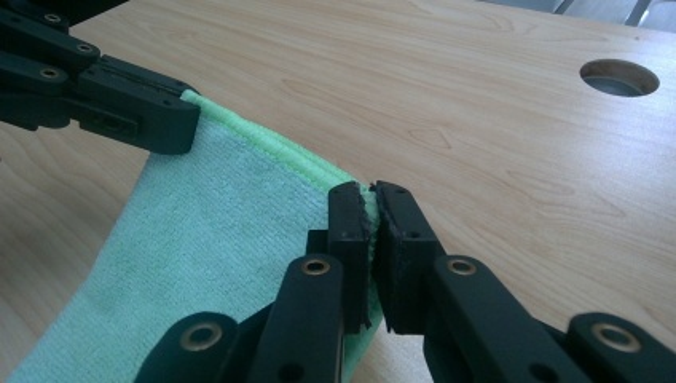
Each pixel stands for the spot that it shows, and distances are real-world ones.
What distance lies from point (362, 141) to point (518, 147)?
102mm

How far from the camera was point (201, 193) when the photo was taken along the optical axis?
126 mm

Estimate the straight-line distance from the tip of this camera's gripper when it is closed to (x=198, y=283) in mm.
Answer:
63

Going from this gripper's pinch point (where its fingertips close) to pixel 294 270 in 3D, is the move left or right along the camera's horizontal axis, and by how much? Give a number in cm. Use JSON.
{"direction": "left", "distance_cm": 1.7}

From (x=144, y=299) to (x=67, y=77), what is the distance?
84 millimetres

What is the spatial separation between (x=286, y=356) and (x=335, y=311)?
0.012 metres

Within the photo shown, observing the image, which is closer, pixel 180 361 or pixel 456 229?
pixel 180 361

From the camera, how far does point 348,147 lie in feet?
0.783

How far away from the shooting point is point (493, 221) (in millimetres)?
191

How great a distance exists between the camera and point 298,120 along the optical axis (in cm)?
26.4

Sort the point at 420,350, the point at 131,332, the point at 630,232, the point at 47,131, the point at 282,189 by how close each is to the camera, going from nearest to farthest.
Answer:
the point at 282,189 < the point at 131,332 < the point at 420,350 < the point at 630,232 < the point at 47,131

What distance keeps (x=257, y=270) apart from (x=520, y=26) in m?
0.341

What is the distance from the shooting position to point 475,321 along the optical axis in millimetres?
56

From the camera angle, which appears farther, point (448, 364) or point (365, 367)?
point (365, 367)

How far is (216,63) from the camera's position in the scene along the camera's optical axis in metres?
0.331

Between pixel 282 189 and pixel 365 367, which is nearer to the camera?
pixel 282 189

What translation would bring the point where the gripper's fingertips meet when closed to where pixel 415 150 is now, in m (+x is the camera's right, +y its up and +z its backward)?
(0.043, 0.033, -0.119)

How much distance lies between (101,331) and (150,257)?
4.0cm

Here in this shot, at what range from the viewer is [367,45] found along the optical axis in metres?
0.325

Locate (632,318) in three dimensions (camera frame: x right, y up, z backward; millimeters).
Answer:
(131, -56, -153)

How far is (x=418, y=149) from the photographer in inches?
9.12

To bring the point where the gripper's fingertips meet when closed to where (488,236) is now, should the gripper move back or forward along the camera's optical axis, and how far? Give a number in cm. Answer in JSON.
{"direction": "forward", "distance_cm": 7.3}

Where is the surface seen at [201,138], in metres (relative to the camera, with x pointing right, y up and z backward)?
(-0.050, 0.020, -0.128)

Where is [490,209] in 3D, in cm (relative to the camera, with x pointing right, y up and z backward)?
(8.7, -1.1, -19.6)

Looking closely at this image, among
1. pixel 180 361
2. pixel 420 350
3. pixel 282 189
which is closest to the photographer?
pixel 180 361

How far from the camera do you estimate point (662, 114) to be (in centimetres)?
23.1

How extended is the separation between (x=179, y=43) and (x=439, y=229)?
0.336m
